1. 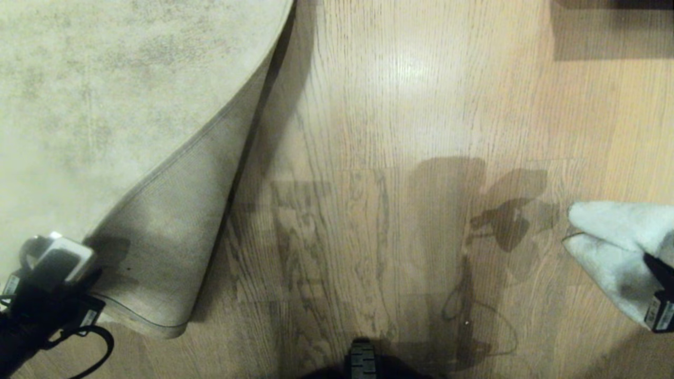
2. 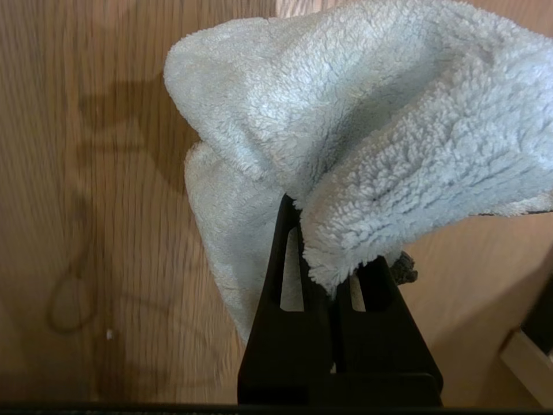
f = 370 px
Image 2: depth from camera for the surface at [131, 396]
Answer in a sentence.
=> The surface at [131, 396] is at a depth of 47.4 centimetres.
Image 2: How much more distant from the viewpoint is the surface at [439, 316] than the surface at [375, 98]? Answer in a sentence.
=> Along the optical axis, the surface at [439, 316] is offset behind the surface at [375, 98] by 42.7 centimetres.
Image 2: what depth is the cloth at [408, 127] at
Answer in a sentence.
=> The cloth at [408, 127] is at a depth of 8.1 centimetres.
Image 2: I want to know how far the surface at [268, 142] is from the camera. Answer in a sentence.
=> Relative to the camera, the surface at [268, 142] sits at a depth of 10.8 centimetres.
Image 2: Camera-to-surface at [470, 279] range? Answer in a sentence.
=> Seen from the camera, the surface at [470, 279] lies at a depth of 49.7 centimetres.
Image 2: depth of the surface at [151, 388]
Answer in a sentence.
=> The range from the camera to the surface at [151, 388] is 47.1 centimetres.
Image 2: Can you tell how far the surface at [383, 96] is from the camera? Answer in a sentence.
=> The surface at [383, 96] appears at a camera distance of 9.9 centimetres.
